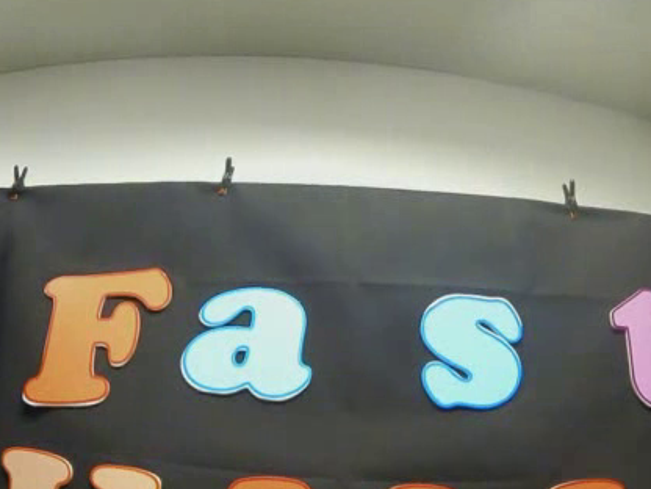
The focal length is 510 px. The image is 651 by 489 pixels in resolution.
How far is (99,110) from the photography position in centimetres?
179.0

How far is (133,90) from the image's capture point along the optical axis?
72.74 inches

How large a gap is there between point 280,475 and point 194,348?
0.237 m

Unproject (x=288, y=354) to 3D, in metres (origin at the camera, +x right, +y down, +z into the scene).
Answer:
(-0.052, 0.173, 0.678)

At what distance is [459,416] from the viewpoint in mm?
646

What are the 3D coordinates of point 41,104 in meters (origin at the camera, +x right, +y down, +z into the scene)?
(-1.182, -0.725, 1.809)

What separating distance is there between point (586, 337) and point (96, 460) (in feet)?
2.551

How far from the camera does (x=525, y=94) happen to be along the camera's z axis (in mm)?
1982

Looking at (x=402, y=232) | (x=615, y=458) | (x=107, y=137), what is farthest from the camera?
(x=107, y=137)

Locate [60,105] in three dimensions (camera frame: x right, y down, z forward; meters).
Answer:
(-1.080, -0.696, 1.804)

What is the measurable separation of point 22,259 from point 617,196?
6.442ft

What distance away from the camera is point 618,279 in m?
0.750

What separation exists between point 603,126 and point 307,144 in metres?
1.324

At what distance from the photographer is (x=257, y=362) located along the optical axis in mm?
673

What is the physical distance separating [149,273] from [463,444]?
549mm

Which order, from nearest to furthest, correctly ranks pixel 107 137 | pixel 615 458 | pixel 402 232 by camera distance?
pixel 615 458 → pixel 402 232 → pixel 107 137

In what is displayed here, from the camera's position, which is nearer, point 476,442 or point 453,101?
point 476,442

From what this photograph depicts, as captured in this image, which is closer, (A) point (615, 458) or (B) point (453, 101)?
(A) point (615, 458)

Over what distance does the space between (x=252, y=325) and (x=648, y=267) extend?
0.687 m

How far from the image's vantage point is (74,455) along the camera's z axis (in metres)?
0.608

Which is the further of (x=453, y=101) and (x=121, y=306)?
(x=453, y=101)

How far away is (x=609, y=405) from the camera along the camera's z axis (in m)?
0.639

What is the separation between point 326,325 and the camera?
714 mm
